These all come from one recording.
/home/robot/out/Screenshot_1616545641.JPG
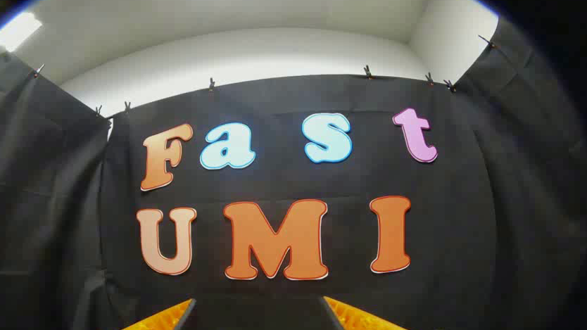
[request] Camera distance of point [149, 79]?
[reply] 134.4 centimeters
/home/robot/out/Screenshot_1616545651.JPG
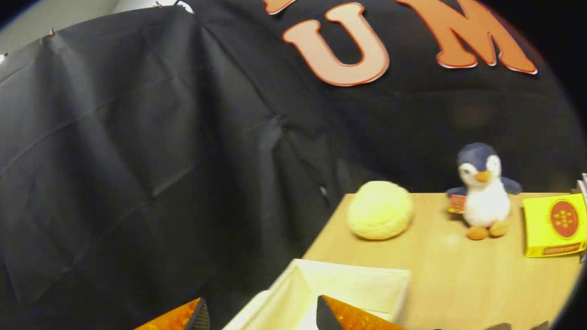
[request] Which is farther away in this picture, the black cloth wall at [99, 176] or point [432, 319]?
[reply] the black cloth wall at [99, 176]
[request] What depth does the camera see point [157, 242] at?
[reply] 57.4 centimeters
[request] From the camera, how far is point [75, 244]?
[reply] 38.6 centimeters
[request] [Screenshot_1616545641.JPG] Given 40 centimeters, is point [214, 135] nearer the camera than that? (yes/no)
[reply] no
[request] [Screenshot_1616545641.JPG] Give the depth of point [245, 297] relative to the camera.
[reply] 66.7 centimeters
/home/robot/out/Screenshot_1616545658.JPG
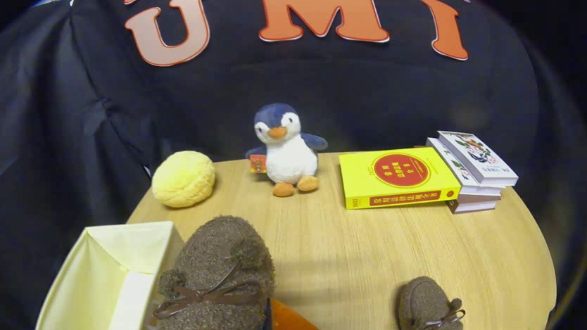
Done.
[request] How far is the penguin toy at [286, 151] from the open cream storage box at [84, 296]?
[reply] 51.9 centimeters
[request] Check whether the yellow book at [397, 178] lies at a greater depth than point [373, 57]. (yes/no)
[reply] no
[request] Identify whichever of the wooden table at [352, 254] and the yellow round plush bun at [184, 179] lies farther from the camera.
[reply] the yellow round plush bun
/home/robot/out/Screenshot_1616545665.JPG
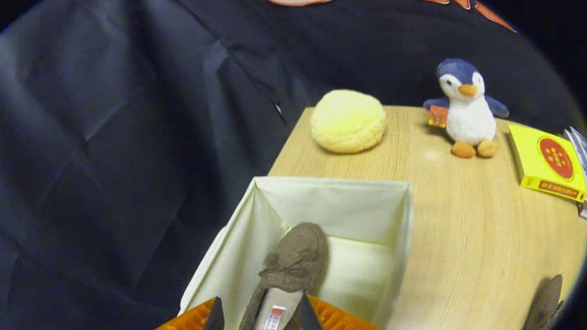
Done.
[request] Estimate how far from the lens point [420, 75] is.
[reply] 55.1 centimeters
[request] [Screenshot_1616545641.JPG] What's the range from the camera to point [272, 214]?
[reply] 78.7 centimeters
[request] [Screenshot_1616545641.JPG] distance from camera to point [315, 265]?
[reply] 69.7 centimeters
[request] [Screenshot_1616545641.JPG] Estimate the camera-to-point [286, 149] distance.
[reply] 89.7 centimeters
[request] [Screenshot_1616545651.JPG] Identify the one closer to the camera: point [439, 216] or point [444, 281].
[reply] point [444, 281]
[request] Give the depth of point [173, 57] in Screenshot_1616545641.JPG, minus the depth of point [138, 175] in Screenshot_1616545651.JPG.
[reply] 83.7 centimeters
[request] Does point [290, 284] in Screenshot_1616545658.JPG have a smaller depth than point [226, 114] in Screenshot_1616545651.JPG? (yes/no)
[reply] yes
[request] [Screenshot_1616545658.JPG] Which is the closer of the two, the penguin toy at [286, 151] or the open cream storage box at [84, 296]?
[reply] the open cream storage box
